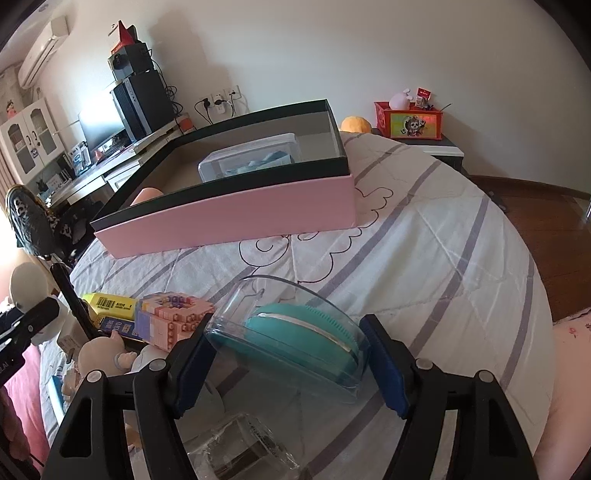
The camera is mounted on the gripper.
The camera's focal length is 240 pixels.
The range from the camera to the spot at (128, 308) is 15.5 cm.
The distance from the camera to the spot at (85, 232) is 122.7 cm.
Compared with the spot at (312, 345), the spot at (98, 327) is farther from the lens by 4.7 cm.
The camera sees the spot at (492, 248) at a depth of 13.3 cm.
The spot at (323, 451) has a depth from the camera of 7.6 cm.
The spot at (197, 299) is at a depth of 13.9 cm.
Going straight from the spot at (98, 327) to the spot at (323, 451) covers 18.1 cm.
